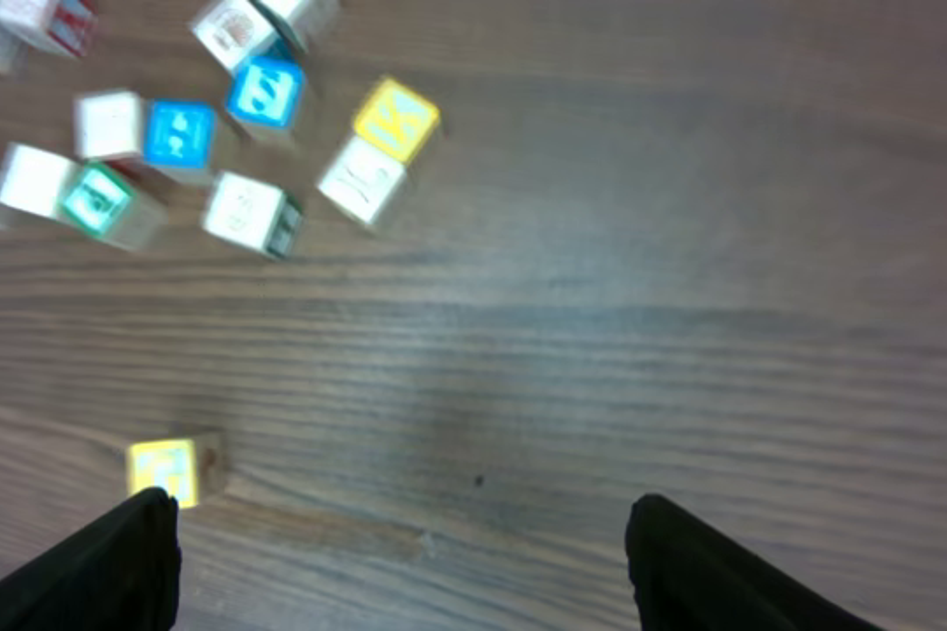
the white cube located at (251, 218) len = 4.3 cm
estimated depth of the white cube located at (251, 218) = 25.9 cm
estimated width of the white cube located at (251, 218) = 3.0 cm
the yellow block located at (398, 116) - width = 3.4 cm
